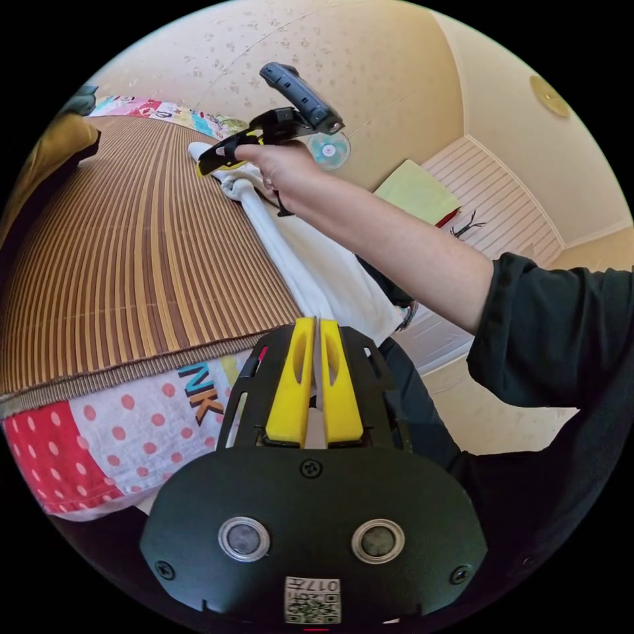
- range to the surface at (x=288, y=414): 0.067 meters
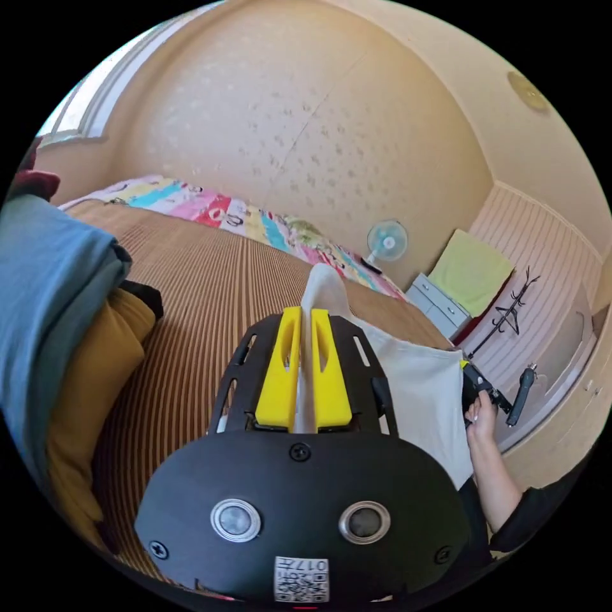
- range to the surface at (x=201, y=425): 0.186 meters
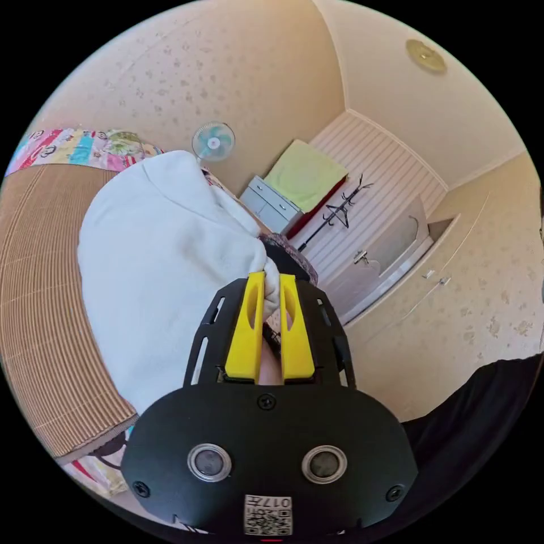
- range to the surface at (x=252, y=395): 0.047 meters
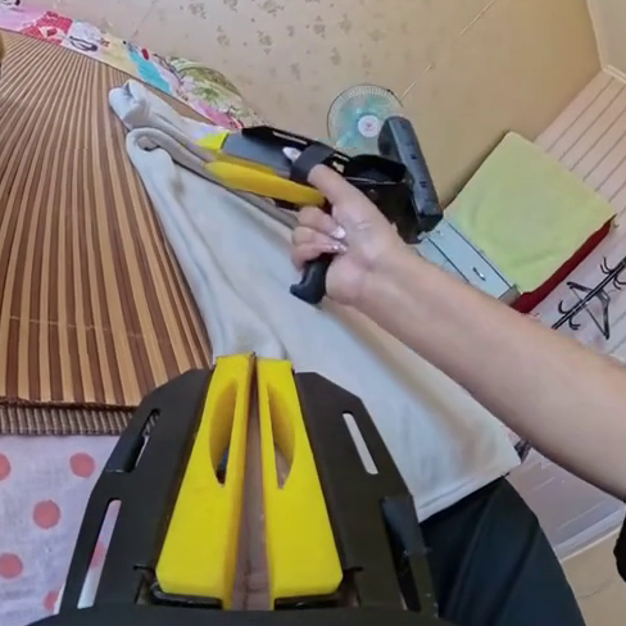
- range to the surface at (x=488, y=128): 2.551 meters
